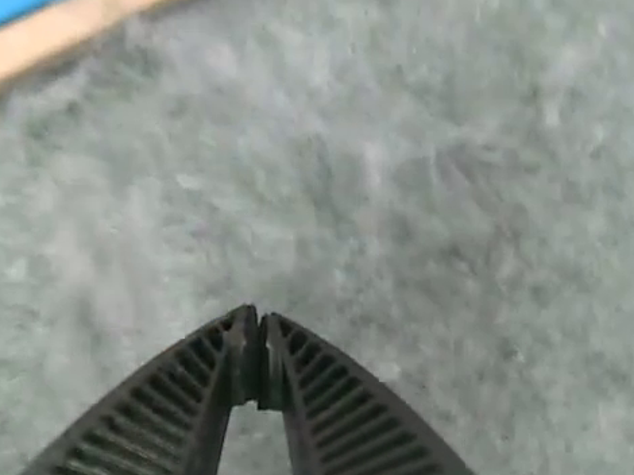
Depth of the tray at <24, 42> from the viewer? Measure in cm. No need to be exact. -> ~14 cm
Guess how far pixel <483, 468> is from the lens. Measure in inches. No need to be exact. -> ~6 in
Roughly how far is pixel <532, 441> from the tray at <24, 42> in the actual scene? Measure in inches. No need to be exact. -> ~6 in
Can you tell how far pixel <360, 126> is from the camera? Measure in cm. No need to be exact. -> ~17 cm
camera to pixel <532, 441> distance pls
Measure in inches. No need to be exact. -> ~7 in
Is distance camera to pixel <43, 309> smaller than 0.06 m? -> no
